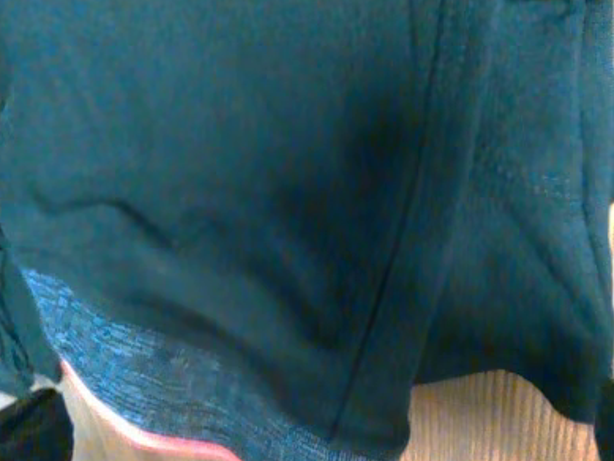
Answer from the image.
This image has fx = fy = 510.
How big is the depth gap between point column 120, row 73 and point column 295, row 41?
4 cm
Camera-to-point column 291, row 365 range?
15 cm
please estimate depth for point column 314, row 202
13 cm
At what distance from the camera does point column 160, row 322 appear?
17 cm
